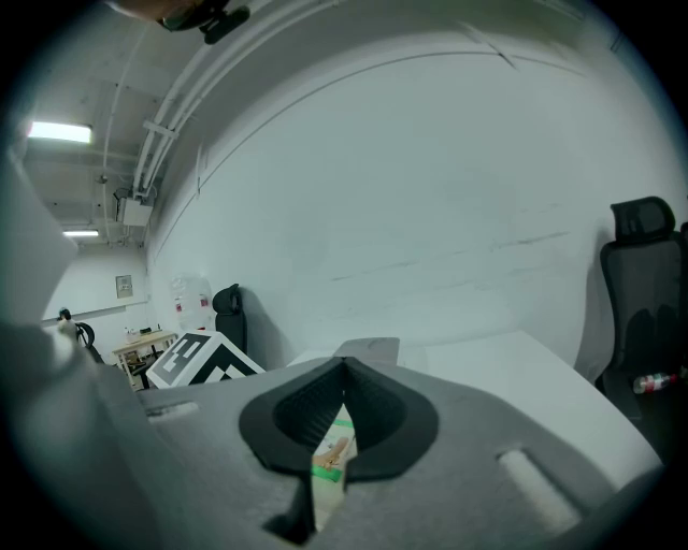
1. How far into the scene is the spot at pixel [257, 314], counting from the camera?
Around 34.2 in
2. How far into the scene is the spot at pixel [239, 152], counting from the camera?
Around 34.5 in
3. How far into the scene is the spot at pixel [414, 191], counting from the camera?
Around 20.9 in
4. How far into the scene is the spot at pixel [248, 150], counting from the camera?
Around 32.9 in
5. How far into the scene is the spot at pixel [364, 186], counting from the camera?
Around 23.4 in
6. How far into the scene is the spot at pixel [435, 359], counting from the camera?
Around 17.9 in
